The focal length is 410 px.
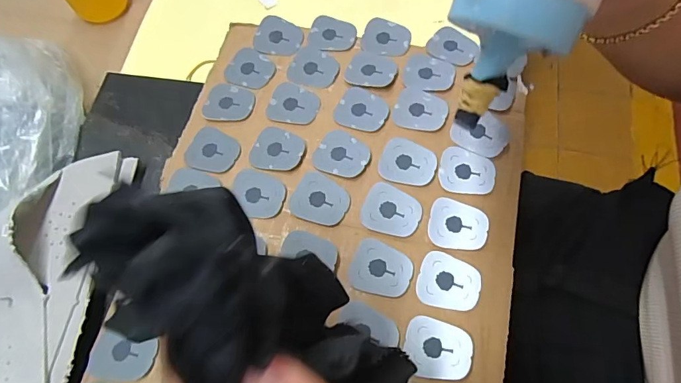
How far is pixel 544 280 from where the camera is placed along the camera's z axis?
361mm

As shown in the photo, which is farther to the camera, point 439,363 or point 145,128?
point 145,128

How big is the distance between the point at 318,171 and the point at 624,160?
0.413m

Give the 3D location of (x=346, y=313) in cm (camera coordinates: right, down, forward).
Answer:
(0.3, 7.5, 25.3)

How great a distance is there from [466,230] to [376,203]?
0.203ft

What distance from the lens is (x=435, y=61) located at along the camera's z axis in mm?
326

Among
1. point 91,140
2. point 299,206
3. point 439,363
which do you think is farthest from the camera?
point 91,140

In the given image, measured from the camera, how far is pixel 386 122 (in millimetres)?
305

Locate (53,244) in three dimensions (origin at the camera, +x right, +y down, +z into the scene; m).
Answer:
(-0.189, 0.035, 0.273)

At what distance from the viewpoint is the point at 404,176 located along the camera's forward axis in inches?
11.40

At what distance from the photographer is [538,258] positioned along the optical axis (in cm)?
38.2

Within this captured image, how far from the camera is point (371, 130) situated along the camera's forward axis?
30.4cm

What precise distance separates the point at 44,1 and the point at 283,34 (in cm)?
26.1

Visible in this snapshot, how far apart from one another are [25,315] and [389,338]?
22.6 centimetres

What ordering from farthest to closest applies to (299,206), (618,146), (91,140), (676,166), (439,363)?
(618,146) → (676,166) → (91,140) → (299,206) → (439,363)

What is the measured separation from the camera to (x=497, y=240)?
0.273 metres

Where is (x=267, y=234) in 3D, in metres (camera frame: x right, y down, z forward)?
(-0.049, 0.029, 0.279)

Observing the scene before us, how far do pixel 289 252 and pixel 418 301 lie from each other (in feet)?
0.288

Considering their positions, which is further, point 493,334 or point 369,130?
point 369,130

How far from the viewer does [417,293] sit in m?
0.260

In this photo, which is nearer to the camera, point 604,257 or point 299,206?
point 299,206

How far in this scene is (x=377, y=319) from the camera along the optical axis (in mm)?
253

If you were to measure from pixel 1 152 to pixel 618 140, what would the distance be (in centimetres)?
60.5
